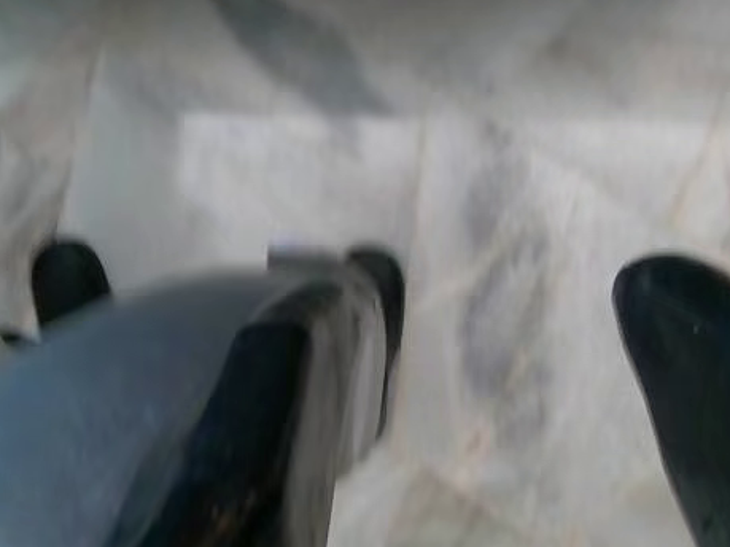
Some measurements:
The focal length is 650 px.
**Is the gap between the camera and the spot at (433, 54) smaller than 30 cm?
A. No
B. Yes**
A. No

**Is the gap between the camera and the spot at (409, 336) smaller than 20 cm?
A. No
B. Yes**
A. No

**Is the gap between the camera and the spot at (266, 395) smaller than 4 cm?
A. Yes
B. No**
B. No

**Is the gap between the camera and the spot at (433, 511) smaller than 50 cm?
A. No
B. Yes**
A. No

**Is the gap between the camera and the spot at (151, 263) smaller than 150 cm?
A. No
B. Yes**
B. Yes

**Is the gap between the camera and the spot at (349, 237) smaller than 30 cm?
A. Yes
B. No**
B. No

